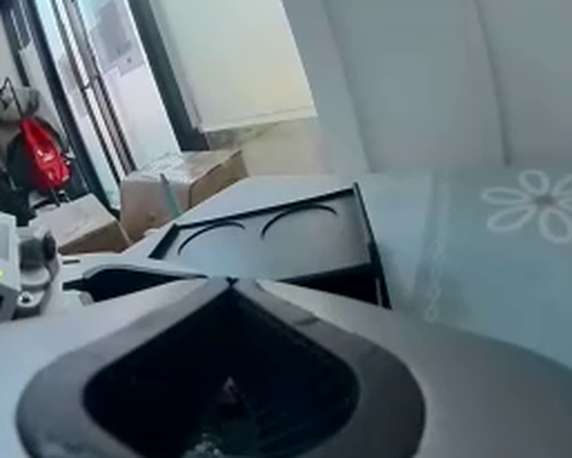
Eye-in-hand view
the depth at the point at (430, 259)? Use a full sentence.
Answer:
Measured from the camera, the point at (430, 259) is 36 centimetres away.
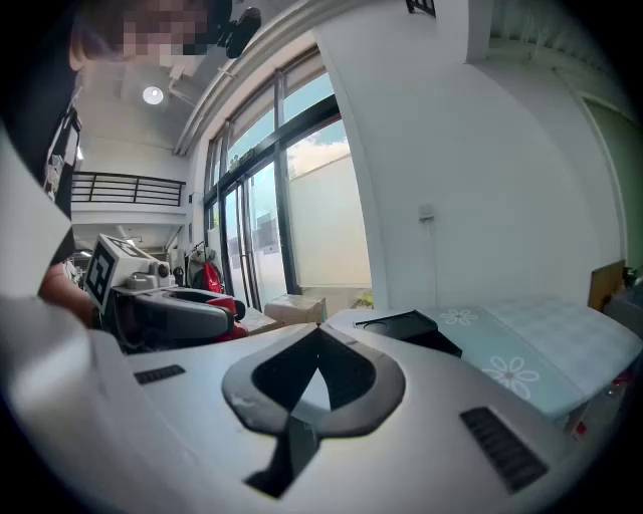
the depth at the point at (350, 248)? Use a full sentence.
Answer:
Measured from the camera, the point at (350, 248) is 135 centimetres away.
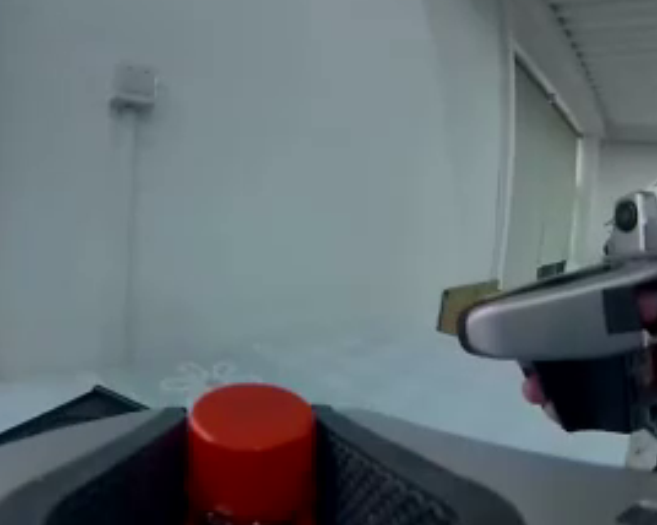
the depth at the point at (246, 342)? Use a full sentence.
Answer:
Measured from the camera, the point at (246, 342) is 90 centimetres away.
